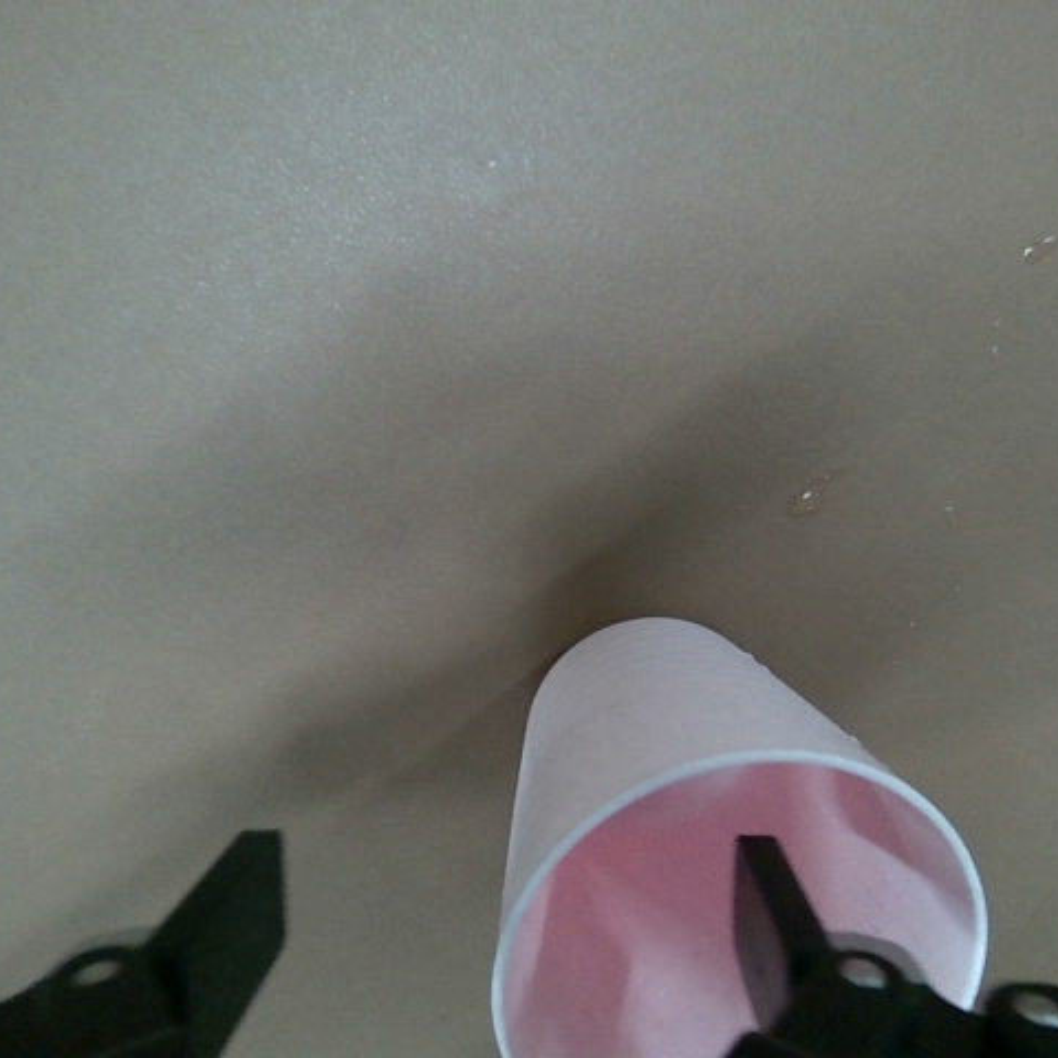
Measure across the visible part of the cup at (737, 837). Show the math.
True size ≈ 6.8 cm
Edges: (510, 837), (959, 837)
Size in the image = 959 − 510 = 449 px
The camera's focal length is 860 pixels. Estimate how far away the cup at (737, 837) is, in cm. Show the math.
Distance = focal length × true size / size in the image = 860 × 6.8 / 449 = 13.0 cm
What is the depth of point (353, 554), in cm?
18.7
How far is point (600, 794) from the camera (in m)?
0.120
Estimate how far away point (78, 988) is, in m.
0.103
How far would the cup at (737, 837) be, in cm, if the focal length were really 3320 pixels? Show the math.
Distance = focal length × true size / size in the image = 3320 × 6.8 / 449 = 50.3 cm
